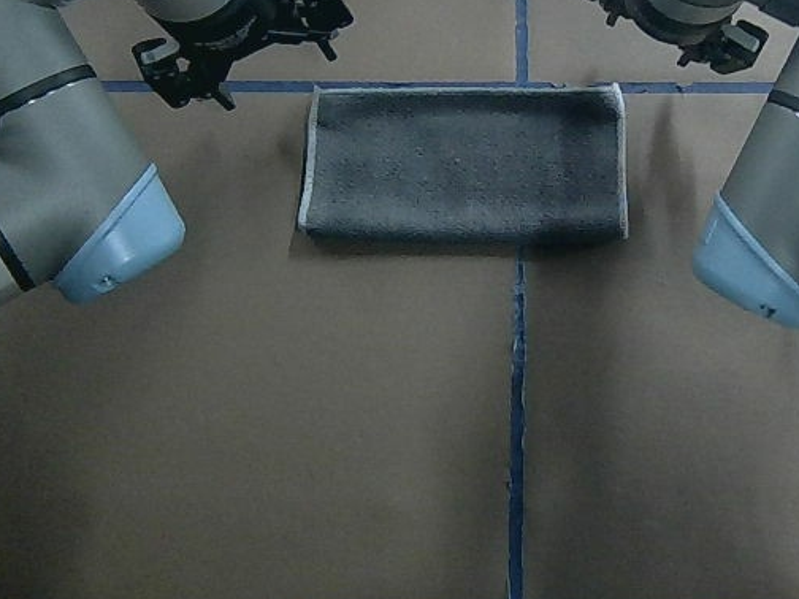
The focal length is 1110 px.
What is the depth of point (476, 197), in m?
0.85
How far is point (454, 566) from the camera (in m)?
0.77
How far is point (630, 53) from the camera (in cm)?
90.5
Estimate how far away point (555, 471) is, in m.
0.79
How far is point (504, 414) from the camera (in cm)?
80.3
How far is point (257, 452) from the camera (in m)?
0.79
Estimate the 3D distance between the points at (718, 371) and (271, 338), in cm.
33.2
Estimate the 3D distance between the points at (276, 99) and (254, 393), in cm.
23.8
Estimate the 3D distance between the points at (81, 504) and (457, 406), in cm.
27.2
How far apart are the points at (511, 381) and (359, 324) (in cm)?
12.2
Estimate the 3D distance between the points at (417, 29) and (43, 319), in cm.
36.6
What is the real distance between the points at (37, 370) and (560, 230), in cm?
39.9
